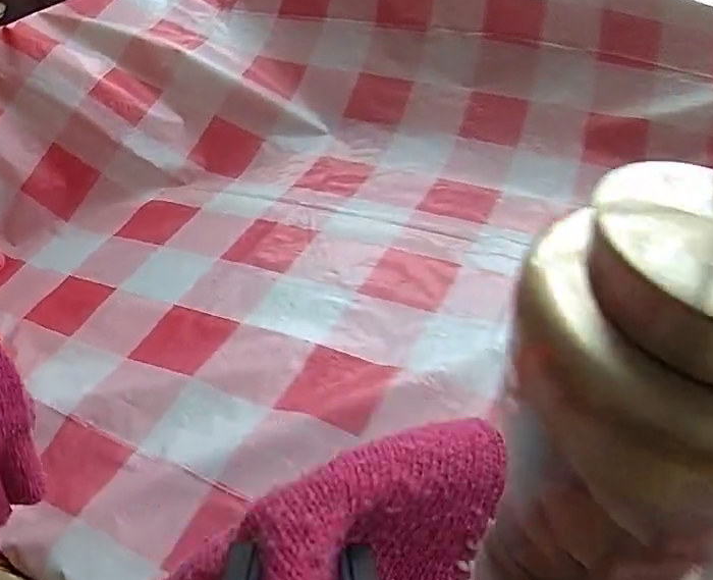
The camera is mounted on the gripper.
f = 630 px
- How far does the camera sit from the spot at pixel (x=384, y=521)? Roughly is fine.
- approx. 5 inches
- What is the distance between the camera and the spot at pixel (x=491, y=573)? Roughly is fine.
- approx. 10 inches
- Which is closer to where the photo was taken from, the spot at pixel (x=235, y=257) or the spot at pixel (x=135, y=73)?
- the spot at pixel (x=235, y=257)
- How far into the scene is the spot at pixel (x=259, y=1), counting from the camera? Roughly is fine.
- approx. 26 inches
- Using depth, how far is the spot at pixel (x=135, y=73) from the spot at pixel (x=235, y=257)? Roughly is fine.
- approx. 10 inches
